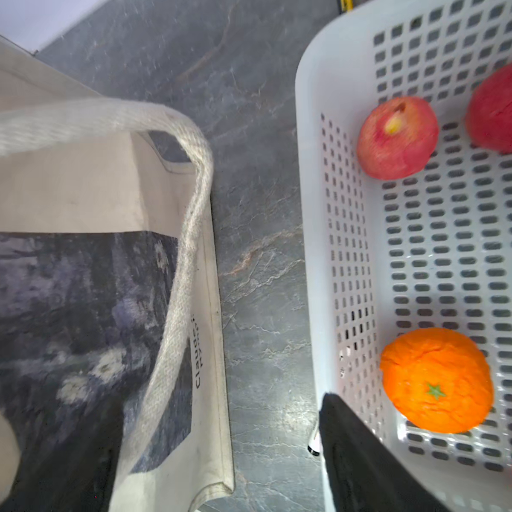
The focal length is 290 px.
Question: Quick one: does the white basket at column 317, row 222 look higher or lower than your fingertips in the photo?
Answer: The white basket at column 317, row 222 is higher in the photo.

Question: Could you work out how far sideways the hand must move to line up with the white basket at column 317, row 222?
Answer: About 2.6 in to the right, I think.

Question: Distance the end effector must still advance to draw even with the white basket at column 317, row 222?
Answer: 4.6 in or so.

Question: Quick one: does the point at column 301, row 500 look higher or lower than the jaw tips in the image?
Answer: The point at column 301, row 500 is lower in the image.

